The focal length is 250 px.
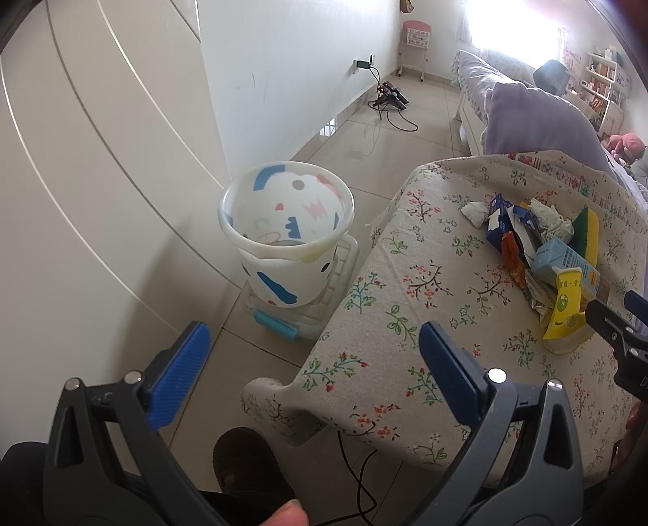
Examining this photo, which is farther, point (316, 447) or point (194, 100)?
point (316, 447)

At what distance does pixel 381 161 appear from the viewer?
0.944m

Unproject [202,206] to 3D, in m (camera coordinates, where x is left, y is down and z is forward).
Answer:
(0.181, -0.078, 0.372)

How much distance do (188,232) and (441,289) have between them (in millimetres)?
357

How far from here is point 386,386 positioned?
178 millimetres

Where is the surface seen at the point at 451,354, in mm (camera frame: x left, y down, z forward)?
(-50, 36, 76)

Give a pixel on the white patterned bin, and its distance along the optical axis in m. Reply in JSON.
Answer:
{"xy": [288, 231], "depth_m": 0.499}

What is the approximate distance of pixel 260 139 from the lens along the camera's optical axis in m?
0.628

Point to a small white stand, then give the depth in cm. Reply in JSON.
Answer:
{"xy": [316, 308], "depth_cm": 43.4}

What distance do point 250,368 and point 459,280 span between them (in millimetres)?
436

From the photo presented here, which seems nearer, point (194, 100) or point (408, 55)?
point (194, 100)

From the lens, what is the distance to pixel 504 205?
0.262m

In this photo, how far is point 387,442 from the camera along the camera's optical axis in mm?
150

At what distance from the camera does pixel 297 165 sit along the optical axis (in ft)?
1.266

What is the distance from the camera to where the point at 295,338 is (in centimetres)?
40.3

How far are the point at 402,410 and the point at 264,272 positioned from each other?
24.5 centimetres

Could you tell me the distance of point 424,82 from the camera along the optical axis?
203.5cm

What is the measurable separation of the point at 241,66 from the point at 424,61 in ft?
9.038

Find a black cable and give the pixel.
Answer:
[359, 482]

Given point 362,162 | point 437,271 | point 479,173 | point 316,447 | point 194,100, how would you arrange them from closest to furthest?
point 437,271 < point 194,100 < point 479,173 < point 316,447 < point 362,162
